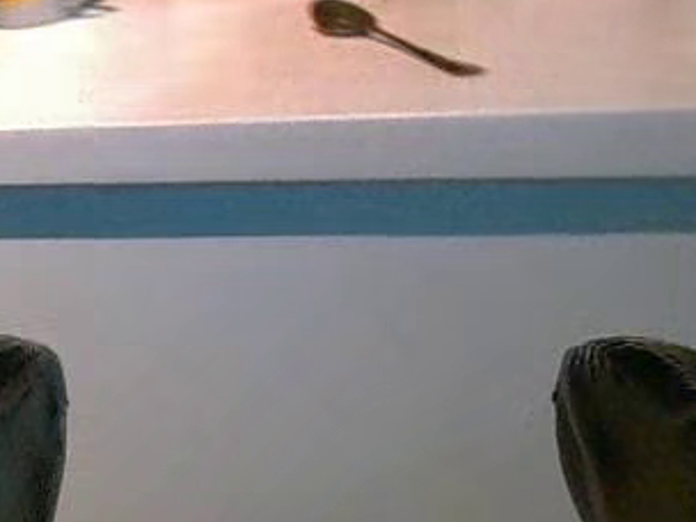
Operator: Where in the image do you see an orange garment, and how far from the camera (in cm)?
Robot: I don't see any orange garment in this image.
Operator: Please report the distance between the lens and the spoon. I need it in cm.
Robot: Roughly 61.7 cm.
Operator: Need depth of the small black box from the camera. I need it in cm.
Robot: I don't see any small black box in this image.
